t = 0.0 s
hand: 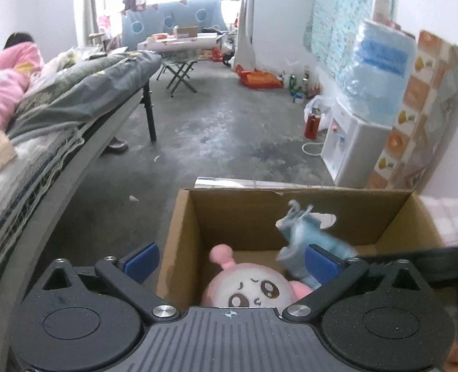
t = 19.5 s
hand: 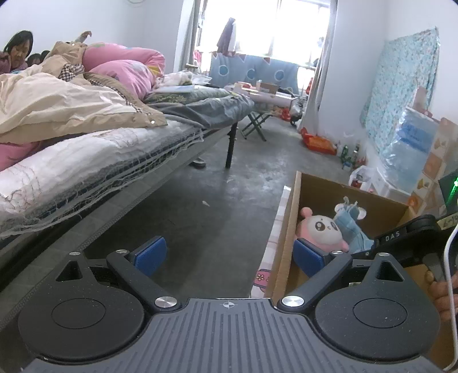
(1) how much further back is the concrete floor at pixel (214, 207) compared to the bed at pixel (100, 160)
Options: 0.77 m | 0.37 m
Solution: 0.77 m
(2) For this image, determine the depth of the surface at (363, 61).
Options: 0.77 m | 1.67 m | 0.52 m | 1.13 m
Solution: 1.67 m
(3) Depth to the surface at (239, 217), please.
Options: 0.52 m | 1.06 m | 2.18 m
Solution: 1.06 m
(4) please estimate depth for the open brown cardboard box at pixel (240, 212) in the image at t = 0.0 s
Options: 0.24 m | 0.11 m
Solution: 0.24 m
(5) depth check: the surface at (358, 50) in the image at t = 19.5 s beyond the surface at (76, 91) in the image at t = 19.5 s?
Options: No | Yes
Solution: Yes
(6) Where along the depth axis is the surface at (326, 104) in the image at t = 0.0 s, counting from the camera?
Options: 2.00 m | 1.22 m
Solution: 1.22 m
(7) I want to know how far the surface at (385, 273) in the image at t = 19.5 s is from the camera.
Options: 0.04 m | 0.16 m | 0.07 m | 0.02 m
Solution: 0.07 m
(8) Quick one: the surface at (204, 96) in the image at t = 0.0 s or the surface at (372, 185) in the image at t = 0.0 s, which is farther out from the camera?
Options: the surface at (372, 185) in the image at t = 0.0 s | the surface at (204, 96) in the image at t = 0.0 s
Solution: the surface at (204, 96) in the image at t = 0.0 s
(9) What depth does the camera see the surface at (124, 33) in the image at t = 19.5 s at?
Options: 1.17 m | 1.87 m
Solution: 1.87 m
